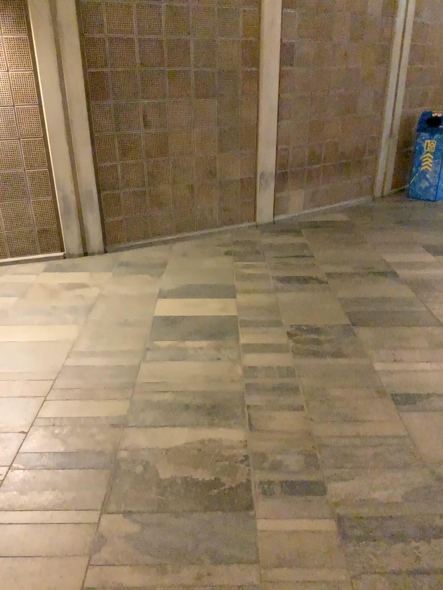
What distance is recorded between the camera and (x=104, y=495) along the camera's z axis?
1988 millimetres

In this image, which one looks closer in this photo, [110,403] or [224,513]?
[224,513]

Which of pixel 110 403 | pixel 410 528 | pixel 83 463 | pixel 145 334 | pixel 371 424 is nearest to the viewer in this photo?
pixel 410 528

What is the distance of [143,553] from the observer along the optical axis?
1.74 metres

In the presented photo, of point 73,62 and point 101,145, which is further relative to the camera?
point 101,145

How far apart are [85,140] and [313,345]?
2.64 m

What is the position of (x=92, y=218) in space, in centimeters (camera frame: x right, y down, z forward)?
(-117, -64, 447)

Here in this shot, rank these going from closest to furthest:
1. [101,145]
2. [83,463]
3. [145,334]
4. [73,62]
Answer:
1. [83,463]
2. [145,334]
3. [73,62]
4. [101,145]

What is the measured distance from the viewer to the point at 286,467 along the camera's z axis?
2.12 metres

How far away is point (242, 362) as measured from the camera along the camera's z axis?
2.90m

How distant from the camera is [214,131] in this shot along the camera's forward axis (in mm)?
4770

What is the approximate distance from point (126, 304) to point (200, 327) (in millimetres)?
669

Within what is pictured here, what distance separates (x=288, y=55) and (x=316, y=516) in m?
4.45

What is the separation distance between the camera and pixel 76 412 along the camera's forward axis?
248cm

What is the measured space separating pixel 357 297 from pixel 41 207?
2.78 m

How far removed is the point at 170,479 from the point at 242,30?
407cm

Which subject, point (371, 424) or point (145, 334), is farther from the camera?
point (145, 334)

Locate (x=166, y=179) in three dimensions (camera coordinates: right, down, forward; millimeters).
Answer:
(-525, -1050, 4715)

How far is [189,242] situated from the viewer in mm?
4855

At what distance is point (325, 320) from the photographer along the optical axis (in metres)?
3.35

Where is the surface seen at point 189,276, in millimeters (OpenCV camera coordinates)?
(-263, -101, 4098)

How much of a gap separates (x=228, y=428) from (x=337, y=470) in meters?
0.54

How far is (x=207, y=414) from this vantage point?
8.07 ft
